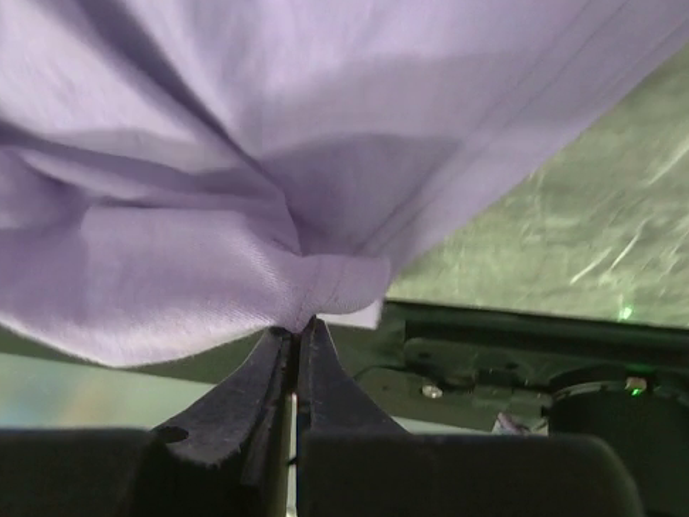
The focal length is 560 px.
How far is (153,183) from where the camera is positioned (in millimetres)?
203

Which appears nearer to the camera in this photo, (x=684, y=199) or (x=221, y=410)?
(x=221, y=410)

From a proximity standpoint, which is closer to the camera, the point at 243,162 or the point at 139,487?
the point at 139,487

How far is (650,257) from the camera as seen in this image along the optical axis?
20.0 cm

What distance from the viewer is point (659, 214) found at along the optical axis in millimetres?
184

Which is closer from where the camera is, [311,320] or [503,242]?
[311,320]

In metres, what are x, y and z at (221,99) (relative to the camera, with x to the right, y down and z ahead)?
(-0.039, -0.050, 0.173)

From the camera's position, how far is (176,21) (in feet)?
0.51

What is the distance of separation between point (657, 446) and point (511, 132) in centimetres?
14.0

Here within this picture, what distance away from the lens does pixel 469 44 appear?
0.15 m

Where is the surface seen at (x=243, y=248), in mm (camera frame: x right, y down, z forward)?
(-32, -3, 173)

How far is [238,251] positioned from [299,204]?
3.8cm

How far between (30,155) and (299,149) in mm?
108

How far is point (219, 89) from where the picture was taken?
17.1cm

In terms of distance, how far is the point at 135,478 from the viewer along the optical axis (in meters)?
0.03

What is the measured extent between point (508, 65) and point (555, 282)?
0.331 ft

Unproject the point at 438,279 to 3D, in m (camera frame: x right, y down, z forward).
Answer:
(0.039, 0.009, 0.235)

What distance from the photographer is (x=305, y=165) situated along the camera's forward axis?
189mm

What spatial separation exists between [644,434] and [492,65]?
0.16m

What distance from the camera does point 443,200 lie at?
191 mm

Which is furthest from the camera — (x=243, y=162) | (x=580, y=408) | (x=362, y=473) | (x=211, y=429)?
(x=580, y=408)

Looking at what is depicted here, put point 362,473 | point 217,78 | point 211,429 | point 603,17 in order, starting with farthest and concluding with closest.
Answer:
point 217,78
point 603,17
point 211,429
point 362,473

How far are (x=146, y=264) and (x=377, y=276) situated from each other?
8.9 centimetres
